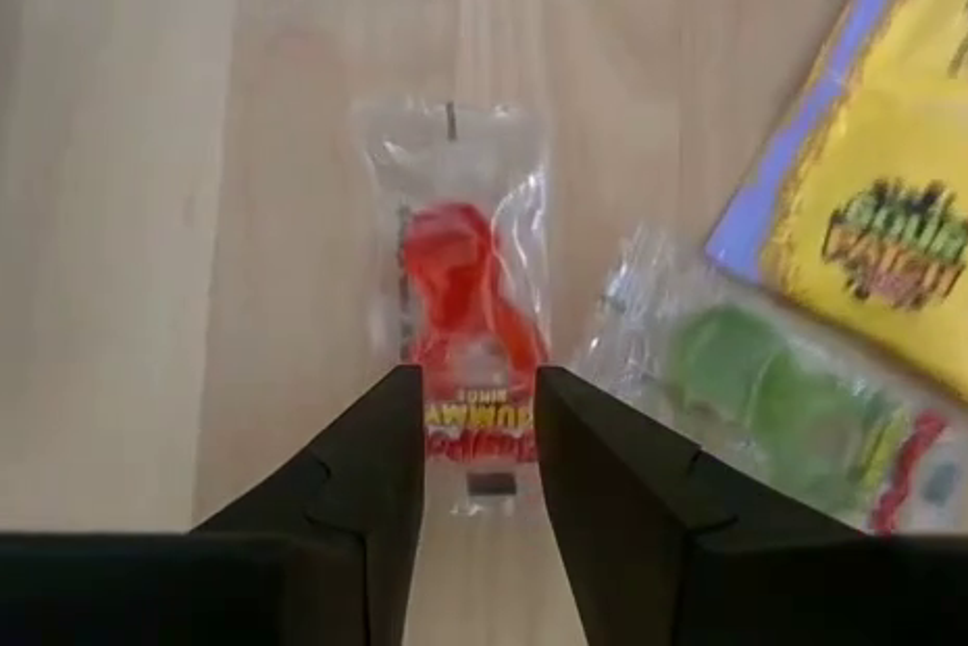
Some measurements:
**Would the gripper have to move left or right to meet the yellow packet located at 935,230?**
right

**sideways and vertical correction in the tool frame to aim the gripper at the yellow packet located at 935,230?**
right by 8.2 centimetres; up by 2.2 centimetres

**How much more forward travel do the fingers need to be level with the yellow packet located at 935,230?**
2.1 centimetres

